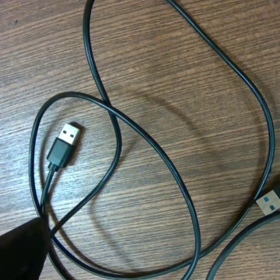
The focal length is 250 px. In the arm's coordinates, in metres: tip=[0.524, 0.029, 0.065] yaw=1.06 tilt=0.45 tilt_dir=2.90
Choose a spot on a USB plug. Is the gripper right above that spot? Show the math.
USB plug: at (66, 137)
Where the gripper would land: (184, 198)
Gap right in the image ~ -0.085 m
Gap up in the image ~ 0.036 m
Image right, in the arm's axes = (cos(yaw), sin(yaw)) = (cos(1.06), sin(1.06)) = (0.489, 0.872)
Image up, in the arm's axes = (-sin(yaw), cos(yaw)) = (-0.872, 0.489)
Move = gap right * image right + gap up * image up = -0.085 * (0.489, 0.872) + 0.036 * (-0.872, 0.489) = (-0.073, -0.057) m
Goal = tip + move = (0.524, 0.029) + (-0.073, -0.057) = (0.451, -0.028) m
Length of the move = sqrt((-0.073)**2 + (-0.057)**2) = 0.093 m
Lined up (within 0.02 m)? 0.093 >= 0.02, so no
